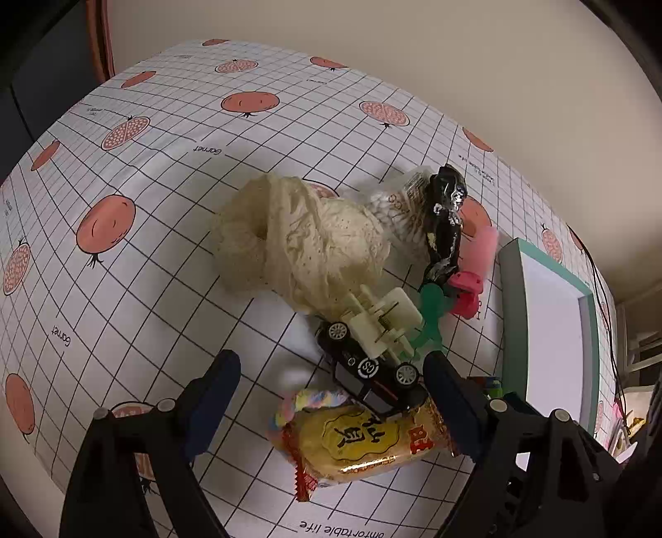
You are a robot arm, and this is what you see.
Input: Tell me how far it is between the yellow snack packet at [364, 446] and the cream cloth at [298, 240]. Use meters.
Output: ~0.118 meters.
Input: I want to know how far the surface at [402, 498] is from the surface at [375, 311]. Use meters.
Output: ~0.145 meters.
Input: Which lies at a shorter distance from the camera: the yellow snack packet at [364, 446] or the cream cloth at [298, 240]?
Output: The yellow snack packet.
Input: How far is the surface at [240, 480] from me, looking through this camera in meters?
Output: ~0.118 meters.
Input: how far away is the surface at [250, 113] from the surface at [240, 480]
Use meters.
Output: ~0.340 meters.
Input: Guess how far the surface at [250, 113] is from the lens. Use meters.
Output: ~0.231 meters.
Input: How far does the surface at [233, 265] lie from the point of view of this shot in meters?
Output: ~0.149 meters.
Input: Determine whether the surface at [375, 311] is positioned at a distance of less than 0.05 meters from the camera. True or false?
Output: False.
